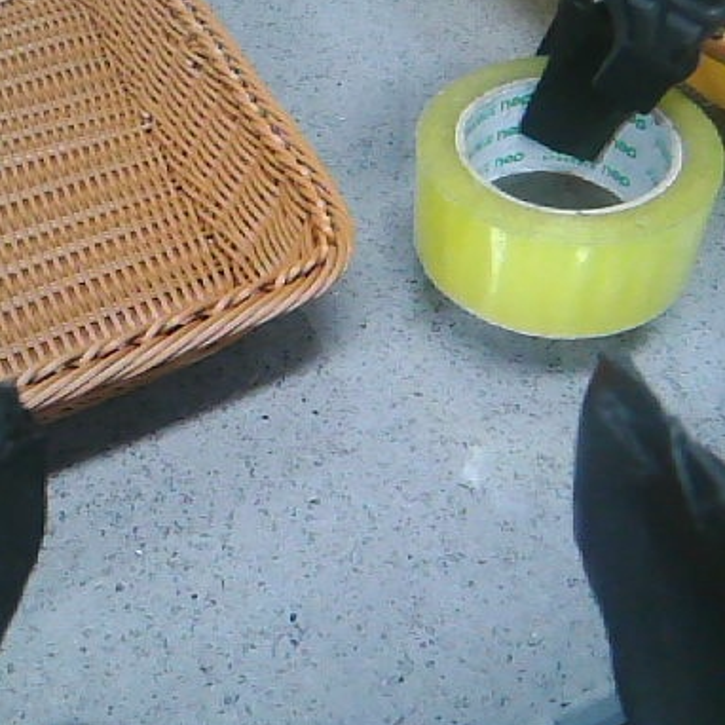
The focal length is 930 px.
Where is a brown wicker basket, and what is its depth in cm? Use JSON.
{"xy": [14, 164], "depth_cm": 43.6}
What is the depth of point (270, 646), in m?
0.305
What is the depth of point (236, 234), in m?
0.394
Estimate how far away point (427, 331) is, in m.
0.389
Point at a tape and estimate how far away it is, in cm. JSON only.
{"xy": [541, 259], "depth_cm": 32.6}
